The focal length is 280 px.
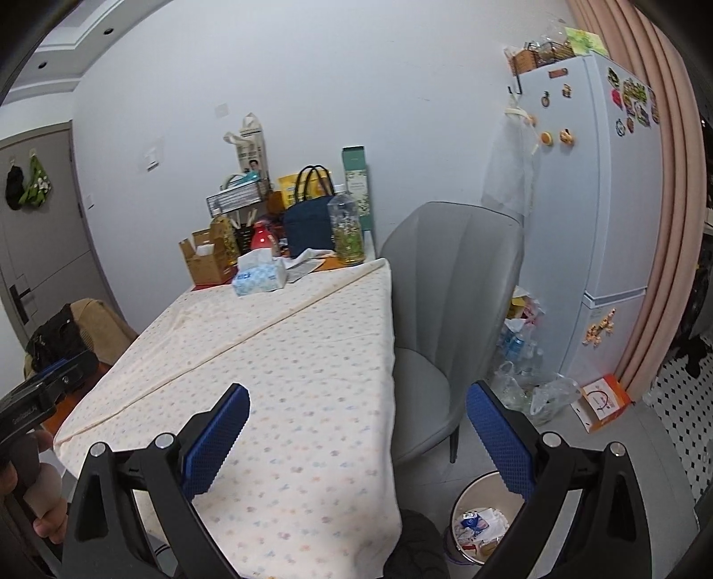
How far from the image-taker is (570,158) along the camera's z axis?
0.621m

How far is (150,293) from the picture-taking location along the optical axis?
1385 mm

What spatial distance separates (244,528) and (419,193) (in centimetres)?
119.7

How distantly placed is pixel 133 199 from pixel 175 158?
410 mm

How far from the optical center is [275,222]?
1.088 m

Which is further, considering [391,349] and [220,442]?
[391,349]

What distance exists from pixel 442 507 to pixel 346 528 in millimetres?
793

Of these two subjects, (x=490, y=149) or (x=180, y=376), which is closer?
(x=180, y=376)

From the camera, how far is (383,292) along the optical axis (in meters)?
0.629

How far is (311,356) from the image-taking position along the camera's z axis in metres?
0.458

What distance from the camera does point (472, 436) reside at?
3.200 ft

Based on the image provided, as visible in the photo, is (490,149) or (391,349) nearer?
(391,349)

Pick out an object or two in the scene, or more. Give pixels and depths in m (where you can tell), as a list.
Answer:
- grey chair [450,321]: 0.700 m
- orange box [604,403]
- fridge [593,201]
- small round trash bin [481,521]: 0.521 m

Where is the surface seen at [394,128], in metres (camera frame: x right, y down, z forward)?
(0.154, -0.726, 0.945)

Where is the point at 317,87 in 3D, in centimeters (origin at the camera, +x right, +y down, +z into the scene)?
(-16.3, -90.1, 85.9)

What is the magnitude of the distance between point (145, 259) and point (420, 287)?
5.062ft

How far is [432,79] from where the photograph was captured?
2.677ft

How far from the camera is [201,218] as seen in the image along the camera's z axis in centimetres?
115.2
